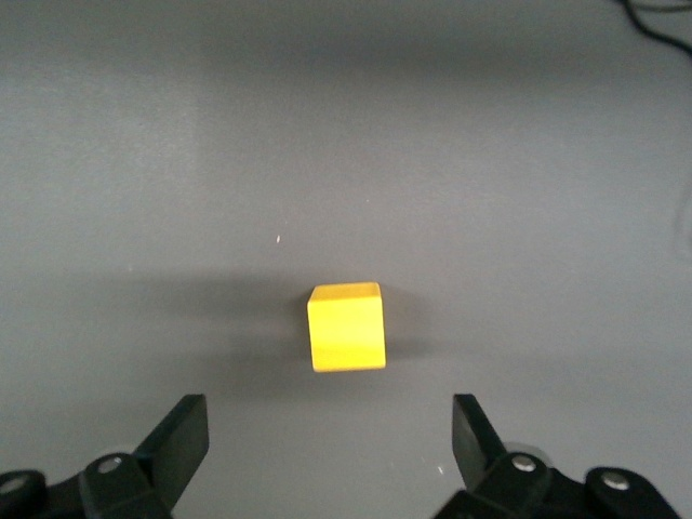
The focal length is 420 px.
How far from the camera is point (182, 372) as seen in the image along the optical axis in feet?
1.107

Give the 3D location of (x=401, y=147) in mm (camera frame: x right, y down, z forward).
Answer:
(39, -84, 311)

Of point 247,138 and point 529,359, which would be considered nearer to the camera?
point 247,138

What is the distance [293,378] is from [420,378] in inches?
4.00

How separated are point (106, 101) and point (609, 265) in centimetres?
40.1

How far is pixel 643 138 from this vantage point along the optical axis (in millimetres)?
308

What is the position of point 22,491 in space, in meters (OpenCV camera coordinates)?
(-0.074, 0.052, 0.094)

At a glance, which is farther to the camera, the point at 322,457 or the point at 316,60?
the point at 322,457

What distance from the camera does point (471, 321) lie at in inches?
12.92

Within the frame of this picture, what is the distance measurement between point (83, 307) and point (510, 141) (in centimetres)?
35.6

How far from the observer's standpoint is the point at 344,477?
0.348 m

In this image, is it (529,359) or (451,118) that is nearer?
(451,118)

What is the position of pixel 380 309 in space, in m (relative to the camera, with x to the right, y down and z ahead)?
(0.020, 0.031, 0.269)

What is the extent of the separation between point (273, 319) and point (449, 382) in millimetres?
150

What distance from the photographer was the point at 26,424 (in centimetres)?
34.6

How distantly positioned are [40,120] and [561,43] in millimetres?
390

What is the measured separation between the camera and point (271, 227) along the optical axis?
320mm

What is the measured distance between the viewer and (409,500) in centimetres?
35.1

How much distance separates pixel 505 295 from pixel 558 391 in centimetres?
9.2

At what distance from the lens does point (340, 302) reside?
0.269 meters

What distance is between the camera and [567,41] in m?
0.300
